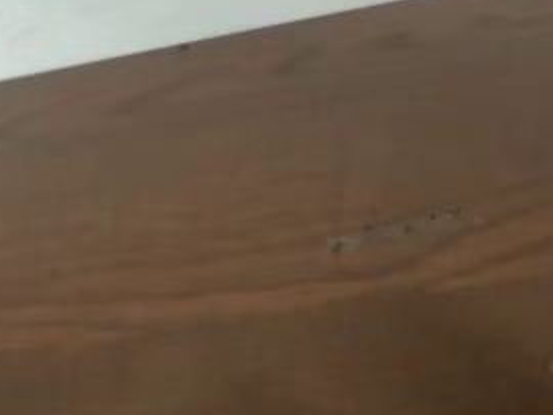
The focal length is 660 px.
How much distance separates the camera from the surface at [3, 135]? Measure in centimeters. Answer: 52.9 centimeters
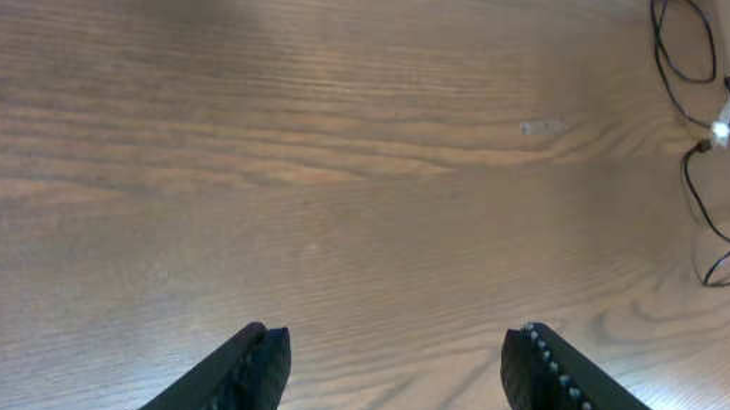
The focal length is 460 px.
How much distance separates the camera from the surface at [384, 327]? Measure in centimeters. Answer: 40.3 centimeters
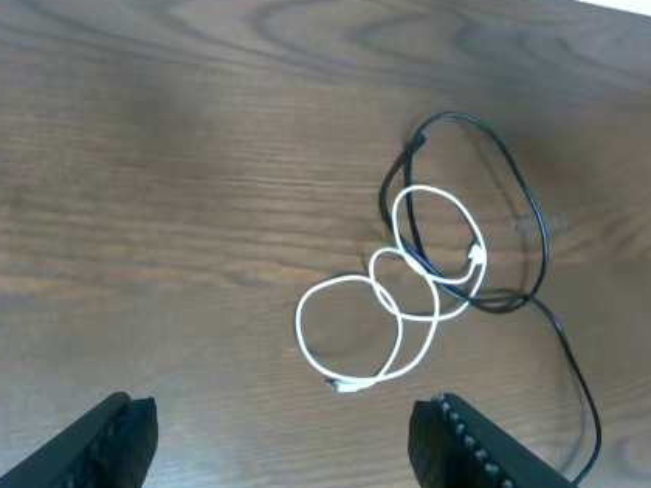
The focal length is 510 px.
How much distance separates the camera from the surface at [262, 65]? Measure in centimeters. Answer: 45.4 centimeters
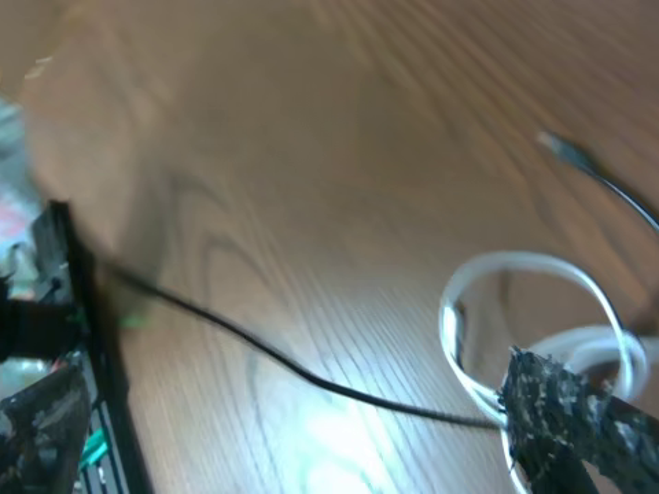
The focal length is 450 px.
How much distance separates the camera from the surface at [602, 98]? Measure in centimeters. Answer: 29.5 centimeters
